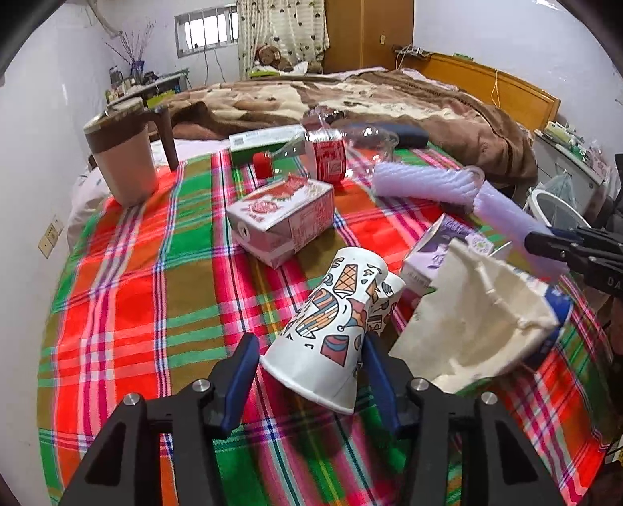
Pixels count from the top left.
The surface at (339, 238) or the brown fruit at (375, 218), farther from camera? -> not visible
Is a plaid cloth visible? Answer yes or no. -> yes
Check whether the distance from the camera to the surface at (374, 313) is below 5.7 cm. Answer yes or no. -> no
